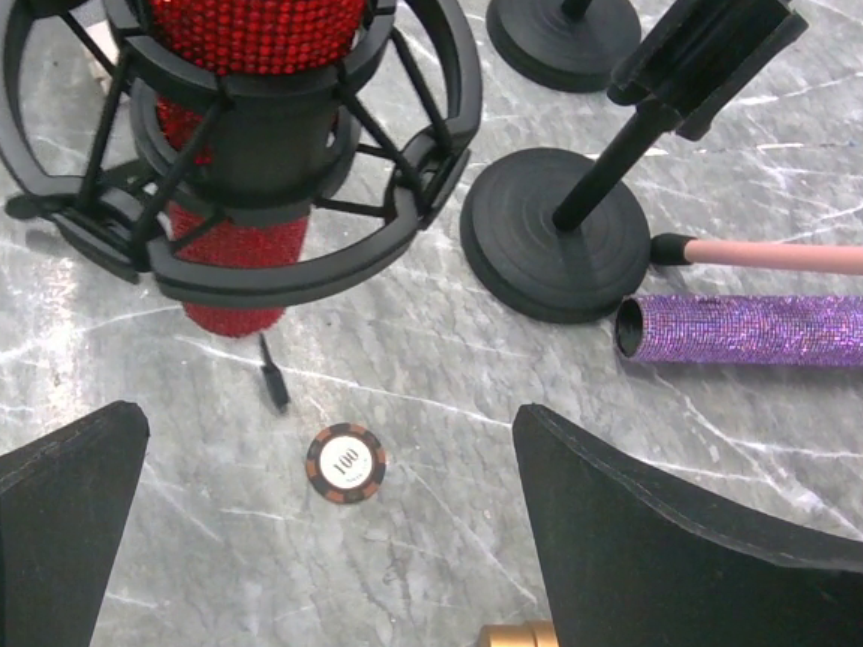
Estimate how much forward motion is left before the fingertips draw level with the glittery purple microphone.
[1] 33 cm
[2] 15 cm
2
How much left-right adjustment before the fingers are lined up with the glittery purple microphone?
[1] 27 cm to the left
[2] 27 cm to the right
2
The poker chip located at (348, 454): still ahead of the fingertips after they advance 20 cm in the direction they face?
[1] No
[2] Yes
1
